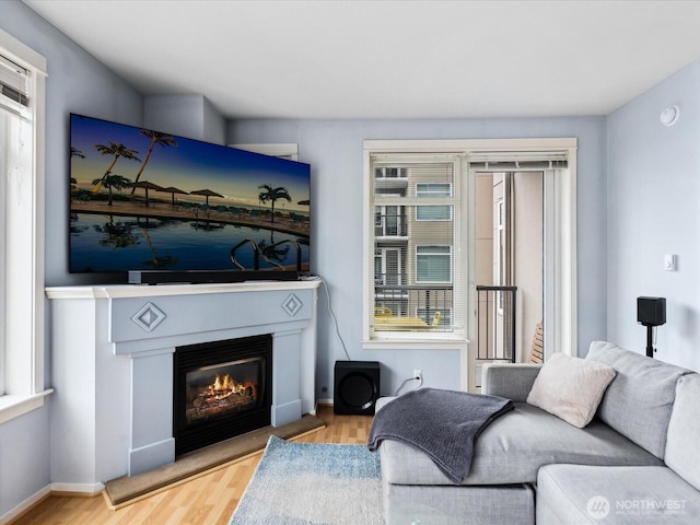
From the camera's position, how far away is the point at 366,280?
366 cm

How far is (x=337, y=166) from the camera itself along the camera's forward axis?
3670mm

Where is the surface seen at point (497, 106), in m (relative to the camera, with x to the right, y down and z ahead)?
(1.20, -1.27, 3.33)

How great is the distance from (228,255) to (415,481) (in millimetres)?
2001

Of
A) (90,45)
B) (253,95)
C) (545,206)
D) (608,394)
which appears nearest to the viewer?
(608,394)

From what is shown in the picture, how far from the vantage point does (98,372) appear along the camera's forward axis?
7.42 ft

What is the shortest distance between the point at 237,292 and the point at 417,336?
1688 millimetres

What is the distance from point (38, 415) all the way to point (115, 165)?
1.46m

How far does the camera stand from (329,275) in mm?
3686

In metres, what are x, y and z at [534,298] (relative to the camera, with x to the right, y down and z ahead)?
(2.01, 0.39, 4.45)

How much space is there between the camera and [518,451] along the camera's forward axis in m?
1.80

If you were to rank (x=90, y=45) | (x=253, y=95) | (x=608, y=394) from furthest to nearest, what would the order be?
1. (x=253, y=95)
2. (x=90, y=45)
3. (x=608, y=394)

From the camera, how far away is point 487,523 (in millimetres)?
1759

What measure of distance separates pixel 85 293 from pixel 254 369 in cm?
130

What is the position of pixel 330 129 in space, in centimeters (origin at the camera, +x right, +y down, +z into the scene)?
(-17, -119, 366)

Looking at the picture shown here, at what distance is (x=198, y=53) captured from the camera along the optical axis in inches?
98.4

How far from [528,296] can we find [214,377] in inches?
133

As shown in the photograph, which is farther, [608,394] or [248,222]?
[248,222]

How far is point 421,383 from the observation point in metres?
3.62

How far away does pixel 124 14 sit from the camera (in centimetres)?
212

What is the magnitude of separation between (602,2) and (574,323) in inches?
98.8

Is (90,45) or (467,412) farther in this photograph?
(90,45)

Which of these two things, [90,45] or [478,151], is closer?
[90,45]
